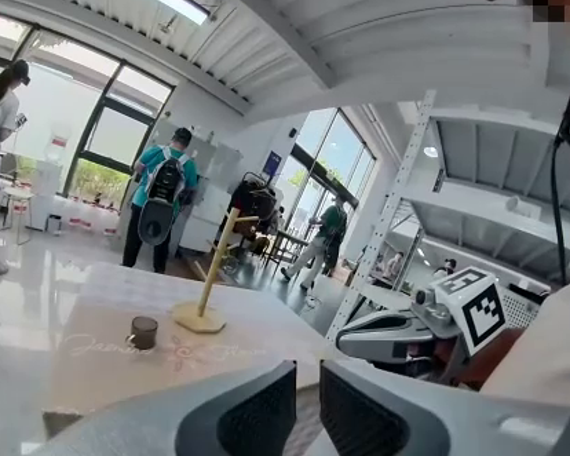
Q: Can you tell if the surface at (292, 138) is more than 10 feet away from the camera? (yes/no)
A: Yes.
Q: What's the depth of the surface at (479, 112) in this frame? I need it in feet.
A: 2
Q: Depth reading at the surface at (266, 145)? I need it in feet.
A: 13
